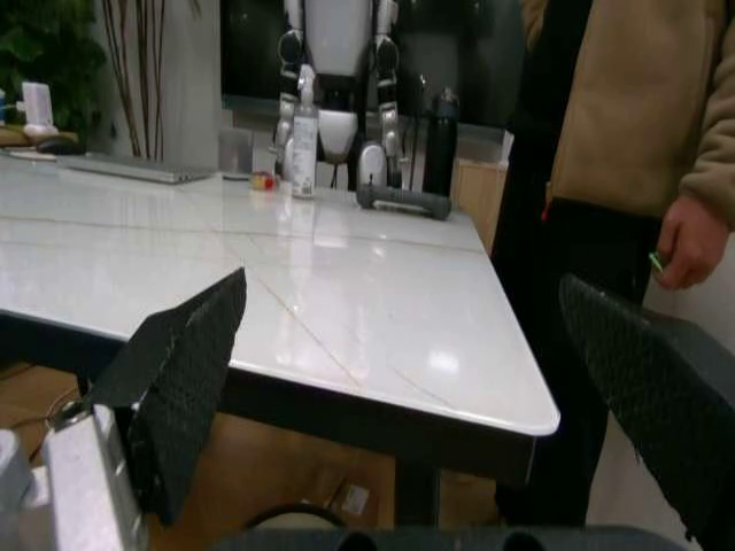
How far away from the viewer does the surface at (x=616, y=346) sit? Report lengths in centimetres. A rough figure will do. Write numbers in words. Ten centimetres.
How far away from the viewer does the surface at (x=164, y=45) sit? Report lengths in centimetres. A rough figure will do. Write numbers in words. Two hundred sixty-eight centimetres.
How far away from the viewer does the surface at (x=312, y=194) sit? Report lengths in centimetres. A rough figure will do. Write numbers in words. Eighty-seven centimetres.
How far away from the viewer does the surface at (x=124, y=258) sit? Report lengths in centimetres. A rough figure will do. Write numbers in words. Forty-five centimetres.
